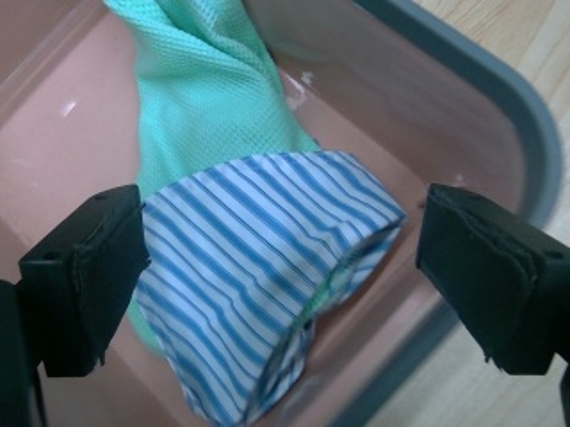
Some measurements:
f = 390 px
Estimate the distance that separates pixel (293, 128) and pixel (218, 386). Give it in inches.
about 4.9 in

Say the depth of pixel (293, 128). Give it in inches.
about 7.7 in

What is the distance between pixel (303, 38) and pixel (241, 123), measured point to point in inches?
about 2.0 in

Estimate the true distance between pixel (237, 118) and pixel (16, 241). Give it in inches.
about 5.9 in

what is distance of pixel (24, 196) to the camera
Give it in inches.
about 8.6 in

